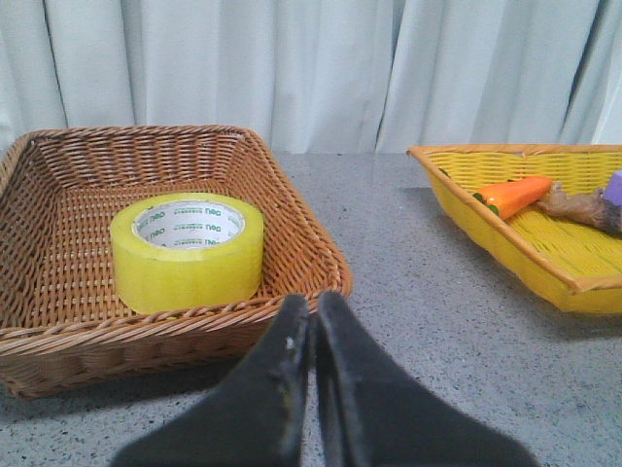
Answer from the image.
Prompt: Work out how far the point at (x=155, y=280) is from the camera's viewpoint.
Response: Somewhere near 31.5 cm.

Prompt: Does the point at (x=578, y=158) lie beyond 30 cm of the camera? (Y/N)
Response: Y

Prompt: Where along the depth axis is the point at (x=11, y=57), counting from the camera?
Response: About 55.0 cm from the camera.

